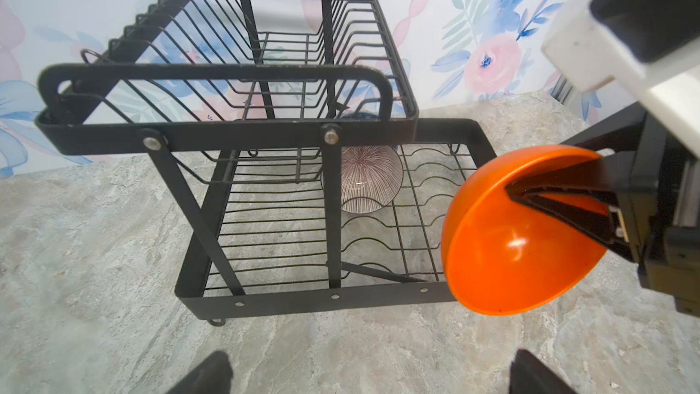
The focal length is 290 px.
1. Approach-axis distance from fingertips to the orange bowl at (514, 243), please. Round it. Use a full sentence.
The fingertips would draw level with the orange bowl at (514, 243) after a forward move of 12 cm.
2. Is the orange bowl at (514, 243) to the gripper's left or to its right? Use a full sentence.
Measured against the claw, the orange bowl at (514, 243) lies right.
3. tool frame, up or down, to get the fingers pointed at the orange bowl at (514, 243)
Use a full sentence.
In the tool frame, pointing straight at the orange bowl at (514, 243) requires the gripper to move down.
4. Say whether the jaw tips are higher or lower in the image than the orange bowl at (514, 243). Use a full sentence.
The jaw tips are lower in the image.
